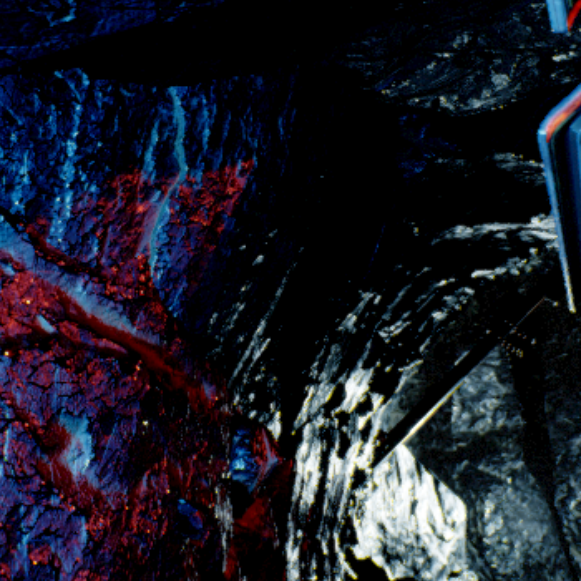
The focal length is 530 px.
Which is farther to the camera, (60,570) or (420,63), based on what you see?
(420,63)

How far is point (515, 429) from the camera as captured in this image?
15.5 metres

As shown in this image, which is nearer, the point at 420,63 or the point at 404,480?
the point at 420,63

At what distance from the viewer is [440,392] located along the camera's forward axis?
936 cm

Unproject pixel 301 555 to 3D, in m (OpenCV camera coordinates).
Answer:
(0.03, 1.68, 3.87)

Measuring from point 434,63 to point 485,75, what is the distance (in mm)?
449

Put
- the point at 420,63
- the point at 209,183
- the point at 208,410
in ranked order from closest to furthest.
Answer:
the point at 209,183, the point at 208,410, the point at 420,63

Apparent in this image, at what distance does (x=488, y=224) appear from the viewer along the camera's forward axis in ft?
14.4

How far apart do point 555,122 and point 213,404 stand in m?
1.42

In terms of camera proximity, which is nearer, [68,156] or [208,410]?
[68,156]

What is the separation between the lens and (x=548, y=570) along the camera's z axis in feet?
47.5

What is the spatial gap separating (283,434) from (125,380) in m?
2.22

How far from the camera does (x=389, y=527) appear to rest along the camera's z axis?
918cm

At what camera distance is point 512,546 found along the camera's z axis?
14.5 m

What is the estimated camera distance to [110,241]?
1666 millimetres

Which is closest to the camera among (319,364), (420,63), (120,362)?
(120,362)

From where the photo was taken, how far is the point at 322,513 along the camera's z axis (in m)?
4.25

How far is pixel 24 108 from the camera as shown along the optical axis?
140 centimetres

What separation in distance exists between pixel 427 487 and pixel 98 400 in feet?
33.4

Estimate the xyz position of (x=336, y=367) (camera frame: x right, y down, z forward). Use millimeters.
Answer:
(290, 513, 4023)

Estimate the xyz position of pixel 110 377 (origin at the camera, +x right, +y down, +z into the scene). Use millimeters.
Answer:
(-544, 252, 1586)

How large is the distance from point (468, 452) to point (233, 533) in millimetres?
14550

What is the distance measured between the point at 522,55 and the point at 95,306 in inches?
89.6
